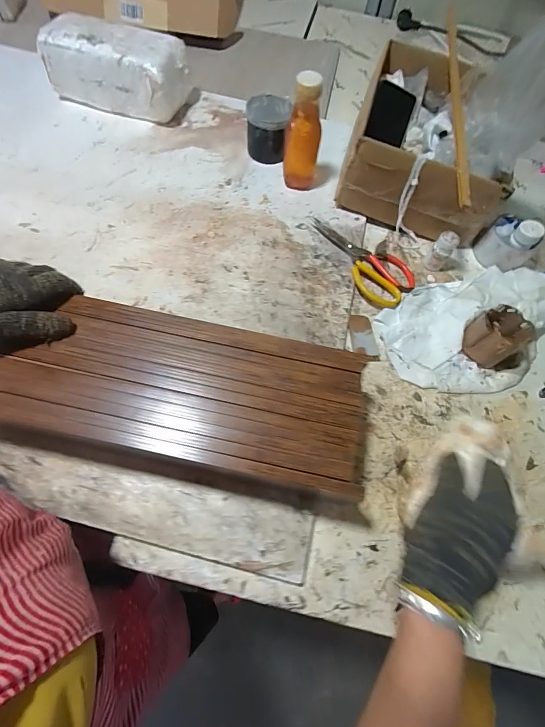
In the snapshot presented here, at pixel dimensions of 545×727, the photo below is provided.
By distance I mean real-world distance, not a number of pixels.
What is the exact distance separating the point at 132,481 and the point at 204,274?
1.025 ft

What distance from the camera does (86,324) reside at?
0.373 metres

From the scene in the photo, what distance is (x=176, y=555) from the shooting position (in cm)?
37.2

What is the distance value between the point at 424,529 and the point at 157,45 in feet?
2.759

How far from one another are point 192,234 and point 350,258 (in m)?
0.265

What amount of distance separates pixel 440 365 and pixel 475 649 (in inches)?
13.05

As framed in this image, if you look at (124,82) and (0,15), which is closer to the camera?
(124,82)

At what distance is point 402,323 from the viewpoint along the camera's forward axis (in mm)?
519

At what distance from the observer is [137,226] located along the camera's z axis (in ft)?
1.840

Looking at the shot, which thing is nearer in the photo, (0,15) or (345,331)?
(345,331)

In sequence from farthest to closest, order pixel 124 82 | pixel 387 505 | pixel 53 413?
pixel 124 82, pixel 387 505, pixel 53 413

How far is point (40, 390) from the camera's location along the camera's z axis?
337mm

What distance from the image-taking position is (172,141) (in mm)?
653

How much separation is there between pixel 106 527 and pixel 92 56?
0.770 metres

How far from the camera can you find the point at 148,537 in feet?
1.199

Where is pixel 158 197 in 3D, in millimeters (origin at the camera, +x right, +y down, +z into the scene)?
(-200, -292, 594)

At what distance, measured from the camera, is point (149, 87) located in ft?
1.964

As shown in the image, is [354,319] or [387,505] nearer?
[387,505]

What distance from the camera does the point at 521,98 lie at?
16.63 inches

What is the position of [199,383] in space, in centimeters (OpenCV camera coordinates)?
(-7.7, 2.2, 35.5)

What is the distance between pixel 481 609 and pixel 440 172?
56.7cm

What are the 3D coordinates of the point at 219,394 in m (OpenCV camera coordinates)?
(-0.055, 0.033, 0.351)

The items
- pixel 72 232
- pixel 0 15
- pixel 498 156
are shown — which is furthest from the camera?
pixel 0 15
